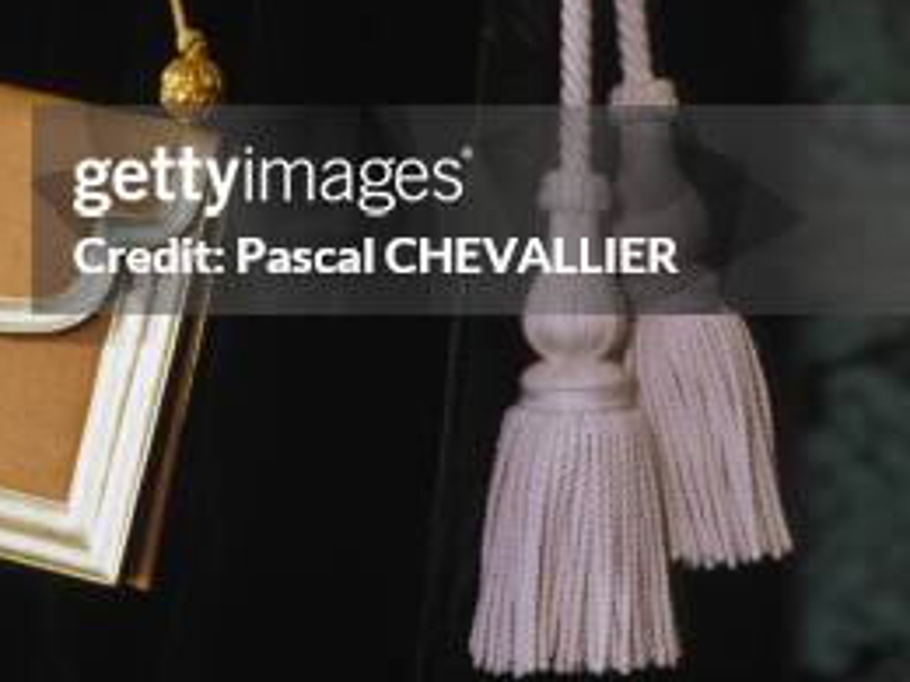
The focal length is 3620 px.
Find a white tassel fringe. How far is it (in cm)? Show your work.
Position in the image: (575, 487)
Edge pixels: (572, 669), (575, 173)
Size in pixels = √((575 − 572)² + (669 − 173)²) = 496 px
Real size ≈ 18.4 cm
Depth = focal length × real size / size in pixels = 3620 × 18.4 / 496 = 134.3 cm
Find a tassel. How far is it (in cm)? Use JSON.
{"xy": [691, 327], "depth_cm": 137.2}
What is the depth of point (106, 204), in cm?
134.4
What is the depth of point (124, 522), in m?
1.318
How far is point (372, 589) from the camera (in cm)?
145.9
